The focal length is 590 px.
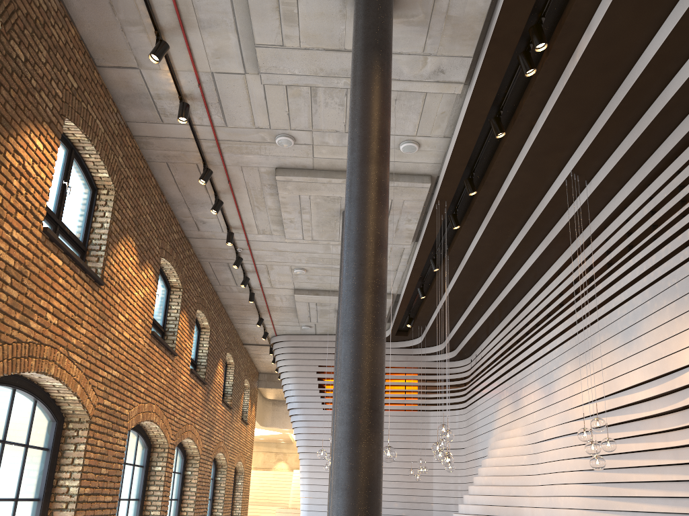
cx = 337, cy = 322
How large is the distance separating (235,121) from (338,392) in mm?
4801

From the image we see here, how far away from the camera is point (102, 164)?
738 cm

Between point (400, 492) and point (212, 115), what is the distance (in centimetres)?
1180

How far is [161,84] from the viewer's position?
7.19 metres

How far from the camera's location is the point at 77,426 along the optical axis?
7.26 metres

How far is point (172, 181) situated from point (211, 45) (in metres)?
3.26

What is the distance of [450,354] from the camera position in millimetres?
16815

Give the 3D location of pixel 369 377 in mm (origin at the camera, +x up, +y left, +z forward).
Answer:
(-415, -241, 4454)

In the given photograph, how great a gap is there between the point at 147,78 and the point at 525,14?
4316mm

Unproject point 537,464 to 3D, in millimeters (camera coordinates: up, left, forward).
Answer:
(-2450, -3439, 10182)

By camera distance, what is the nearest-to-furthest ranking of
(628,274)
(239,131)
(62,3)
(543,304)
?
(62,3) → (628,274) → (239,131) → (543,304)

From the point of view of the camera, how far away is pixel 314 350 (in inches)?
698

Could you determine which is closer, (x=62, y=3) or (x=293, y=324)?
(x=62, y=3)

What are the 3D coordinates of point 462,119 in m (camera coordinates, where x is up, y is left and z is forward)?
(2.49, -1.53, 7.27)

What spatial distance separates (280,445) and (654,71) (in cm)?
3392

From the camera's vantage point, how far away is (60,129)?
6.16 m

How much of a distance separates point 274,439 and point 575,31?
31553mm

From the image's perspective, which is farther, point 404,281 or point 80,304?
point 404,281

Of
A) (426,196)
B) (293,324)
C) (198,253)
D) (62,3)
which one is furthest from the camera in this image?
(293,324)

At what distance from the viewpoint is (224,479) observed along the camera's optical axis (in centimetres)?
1729

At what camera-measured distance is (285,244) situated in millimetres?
11600

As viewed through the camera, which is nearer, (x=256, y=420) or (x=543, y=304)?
(x=543, y=304)

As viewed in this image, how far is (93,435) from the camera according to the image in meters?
7.42
